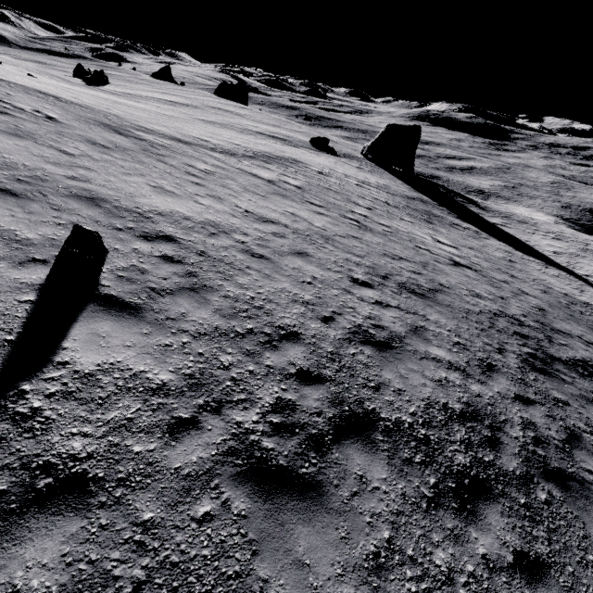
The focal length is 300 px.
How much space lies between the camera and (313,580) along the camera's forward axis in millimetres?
3312

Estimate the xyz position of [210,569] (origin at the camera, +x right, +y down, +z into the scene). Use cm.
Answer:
(-88, 282, 306)

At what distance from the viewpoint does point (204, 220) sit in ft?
29.5

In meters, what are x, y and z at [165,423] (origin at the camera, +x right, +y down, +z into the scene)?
(-1.75, 1.70, 3.96)

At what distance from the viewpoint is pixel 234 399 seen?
4656 millimetres

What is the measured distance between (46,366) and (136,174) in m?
8.23

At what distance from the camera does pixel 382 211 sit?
61.8ft

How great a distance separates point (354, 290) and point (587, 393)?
25.6 feet

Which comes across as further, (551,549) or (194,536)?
(551,549)

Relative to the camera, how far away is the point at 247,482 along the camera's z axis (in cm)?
380

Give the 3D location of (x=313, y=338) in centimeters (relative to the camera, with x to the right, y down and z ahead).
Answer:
(38, 92, 650)

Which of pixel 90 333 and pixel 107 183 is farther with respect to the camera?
pixel 107 183

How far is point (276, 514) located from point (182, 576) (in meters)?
1.15

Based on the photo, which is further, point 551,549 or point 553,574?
point 551,549

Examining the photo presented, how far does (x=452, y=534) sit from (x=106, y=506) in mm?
4574

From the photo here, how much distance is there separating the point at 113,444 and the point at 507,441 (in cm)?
710

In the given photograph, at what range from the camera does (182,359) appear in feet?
16.0

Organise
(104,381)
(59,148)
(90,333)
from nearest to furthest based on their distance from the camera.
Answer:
(104,381) → (90,333) → (59,148)

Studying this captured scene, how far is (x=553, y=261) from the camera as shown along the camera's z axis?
25.5 meters

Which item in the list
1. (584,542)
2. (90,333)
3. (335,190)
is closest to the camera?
(90,333)

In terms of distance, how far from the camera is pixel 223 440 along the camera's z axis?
4078mm

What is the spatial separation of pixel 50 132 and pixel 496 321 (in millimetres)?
17060

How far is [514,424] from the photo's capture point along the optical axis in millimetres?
6574
